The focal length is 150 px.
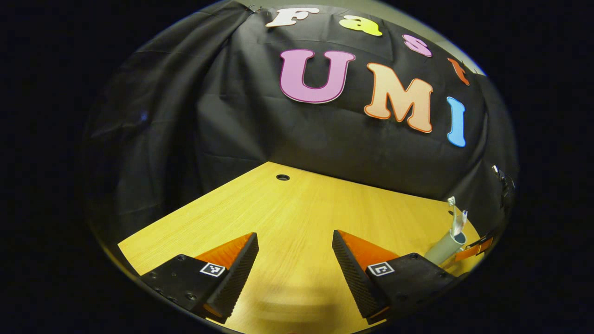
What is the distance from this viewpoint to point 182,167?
566 millimetres

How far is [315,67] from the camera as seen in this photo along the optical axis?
0.463 m

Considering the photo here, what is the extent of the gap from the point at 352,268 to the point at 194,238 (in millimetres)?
274

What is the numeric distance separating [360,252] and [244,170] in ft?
2.164

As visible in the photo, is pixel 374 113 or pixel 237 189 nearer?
pixel 237 189

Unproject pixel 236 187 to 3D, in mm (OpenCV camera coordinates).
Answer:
(-183, 56, 427)

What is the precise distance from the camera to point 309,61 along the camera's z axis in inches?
17.83

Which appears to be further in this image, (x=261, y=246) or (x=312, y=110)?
(x=312, y=110)

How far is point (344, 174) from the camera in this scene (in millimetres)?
633

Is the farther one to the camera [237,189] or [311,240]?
[237,189]

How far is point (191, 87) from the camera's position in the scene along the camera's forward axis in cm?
45.0

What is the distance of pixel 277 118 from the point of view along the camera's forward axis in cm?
59.3

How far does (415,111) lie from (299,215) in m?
0.650

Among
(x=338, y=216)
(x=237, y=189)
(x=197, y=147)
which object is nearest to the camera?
(x=338, y=216)

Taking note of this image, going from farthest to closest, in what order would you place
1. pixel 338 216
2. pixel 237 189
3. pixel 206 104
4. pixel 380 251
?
pixel 206 104 > pixel 237 189 > pixel 338 216 > pixel 380 251

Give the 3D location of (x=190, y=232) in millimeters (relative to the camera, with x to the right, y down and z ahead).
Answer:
(-208, 137, 214)

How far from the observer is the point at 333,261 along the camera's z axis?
0.714ft

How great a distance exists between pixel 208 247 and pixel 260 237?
4.20 inches

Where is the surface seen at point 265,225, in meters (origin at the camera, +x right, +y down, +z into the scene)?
(-0.068, 0.133, 0.296)

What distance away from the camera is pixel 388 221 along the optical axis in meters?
0.353

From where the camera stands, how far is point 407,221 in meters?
0.350

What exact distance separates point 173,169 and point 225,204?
0.439m

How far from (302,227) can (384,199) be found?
374 mm
